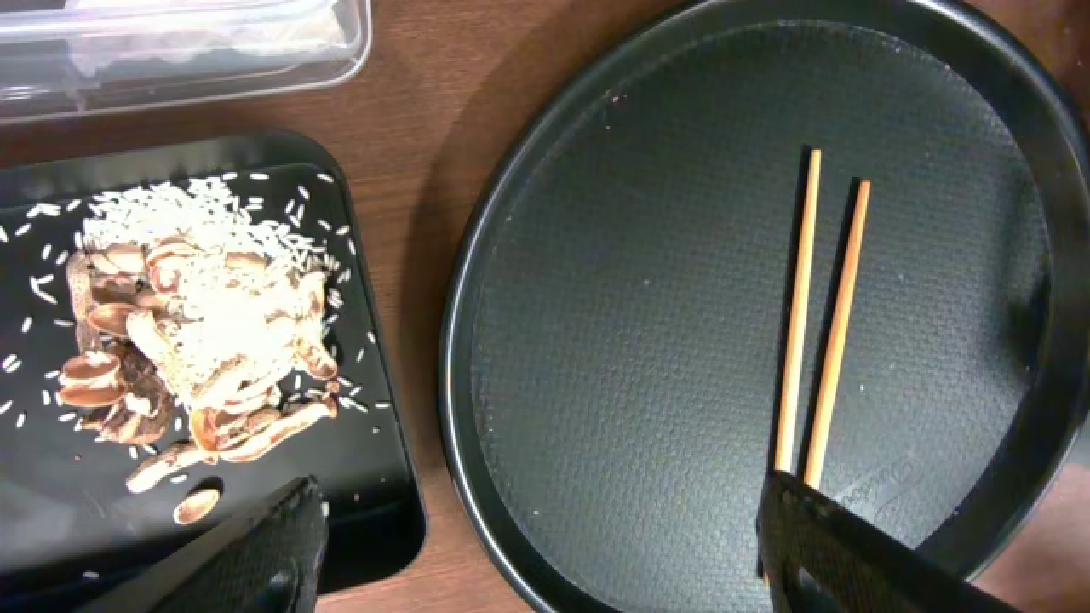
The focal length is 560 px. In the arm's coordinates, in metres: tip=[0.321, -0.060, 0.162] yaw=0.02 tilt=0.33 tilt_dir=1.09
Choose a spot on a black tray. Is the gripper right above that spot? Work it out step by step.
Black tray: pixel (80, 527)
Spot straight below the gripper: (485, 318)
Error right in the picture ~ -0.181 m
Error up in the picture ~ -0.091 m
Picture right, in the arm's axes = (cos(yaw), sin(yaw)) = (cos(0.02), sin(0.02)) = (1.000, 0.020)
Picture up, in the arm's axes = (-sin(yaw), cos(yaw)) = (-0.020, 1.000)
Move = error right * picture right + error up * picture up = -0.181 * (1.000, 0.020) + (-0.091) * (-0.020, 1.000) = (-0.179, -0.095) m
Target = tip + move = (0.321, -0.060) + (-0.179, -0.095) = (0.142, -0.155) m
Distance to move = sqrt((-0.179)**2 + (-0.095)**2) = 0.203 m
Lined up (within 0.02 m)? 0.203 >= 0.02, so no
